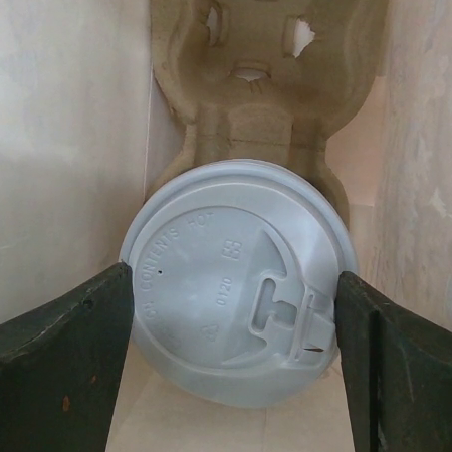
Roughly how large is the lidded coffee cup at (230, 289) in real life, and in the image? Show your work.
Real span ≈ 8.2 cm
Edge pixels: (209, 399), (257, 160)
Span in the image = √((257 − 209)² + (399 − 160)²) = 244 px
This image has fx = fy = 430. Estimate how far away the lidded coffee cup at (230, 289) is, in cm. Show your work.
Depth = focal length × real span ÷ span in the image = 430 × 8.2 ÷ 244 = 14.5 cm
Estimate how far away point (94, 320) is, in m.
0.11
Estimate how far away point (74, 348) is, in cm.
9.9
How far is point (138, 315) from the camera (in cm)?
14.3
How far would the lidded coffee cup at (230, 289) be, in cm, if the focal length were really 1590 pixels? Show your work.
Depth = focal length × real span ÷ span in the image = 1590 × 8.2 ÷ 244 = 53.4 cm
